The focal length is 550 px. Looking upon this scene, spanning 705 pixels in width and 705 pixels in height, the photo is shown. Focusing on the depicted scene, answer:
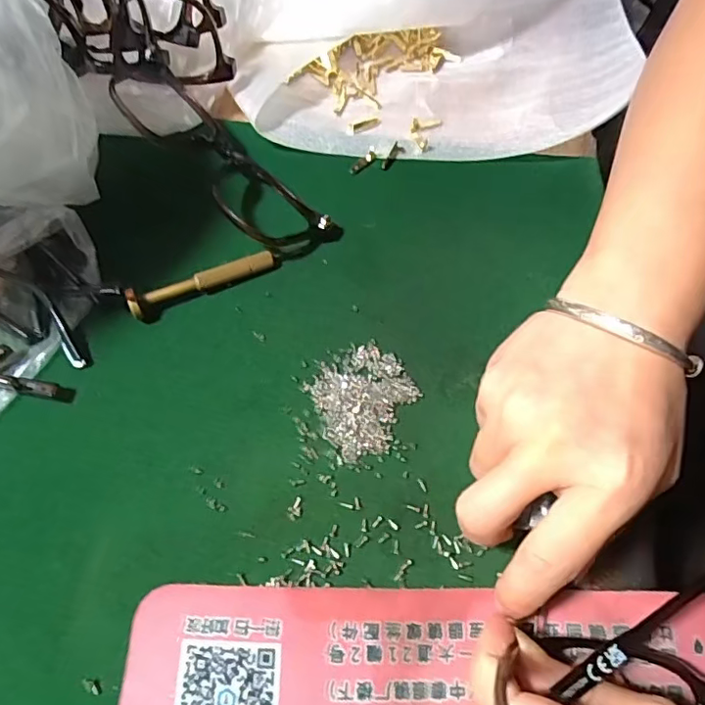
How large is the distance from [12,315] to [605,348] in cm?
27.4

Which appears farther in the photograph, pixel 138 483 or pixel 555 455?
pixel 138 483

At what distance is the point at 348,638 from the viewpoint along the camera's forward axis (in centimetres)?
21.0

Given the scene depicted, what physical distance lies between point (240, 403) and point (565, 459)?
14.4 cm

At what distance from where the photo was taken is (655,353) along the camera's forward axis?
0.196 m

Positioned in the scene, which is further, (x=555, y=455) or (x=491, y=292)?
(x=491, y=292)

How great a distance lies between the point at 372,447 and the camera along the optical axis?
0.816 feet

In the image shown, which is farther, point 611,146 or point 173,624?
point 611,146

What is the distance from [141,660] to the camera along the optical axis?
21.0cm

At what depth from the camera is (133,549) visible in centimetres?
22.7

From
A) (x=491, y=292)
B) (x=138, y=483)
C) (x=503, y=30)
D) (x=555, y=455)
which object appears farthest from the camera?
(x=503, y=30)

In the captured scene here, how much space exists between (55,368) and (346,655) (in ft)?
0.606

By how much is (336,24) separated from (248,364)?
0.221m

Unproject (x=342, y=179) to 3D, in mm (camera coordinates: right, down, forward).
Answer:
(-6, -100, 314)

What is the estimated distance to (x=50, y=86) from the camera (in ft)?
0.746

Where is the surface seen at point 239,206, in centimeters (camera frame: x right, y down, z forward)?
(-6.2, -8.1, 30.1)

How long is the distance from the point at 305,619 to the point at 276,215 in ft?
0.667

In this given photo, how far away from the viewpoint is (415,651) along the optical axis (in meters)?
0.212

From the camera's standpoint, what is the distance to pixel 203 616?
0.700 ft

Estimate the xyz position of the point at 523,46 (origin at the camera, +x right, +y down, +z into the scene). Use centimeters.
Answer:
(10.9, -19.6, 34.9)

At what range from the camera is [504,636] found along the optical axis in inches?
7.42

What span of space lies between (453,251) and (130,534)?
209 millimetres

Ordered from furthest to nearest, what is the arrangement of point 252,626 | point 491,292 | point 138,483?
point 491,292
point 138,483
point 252,626
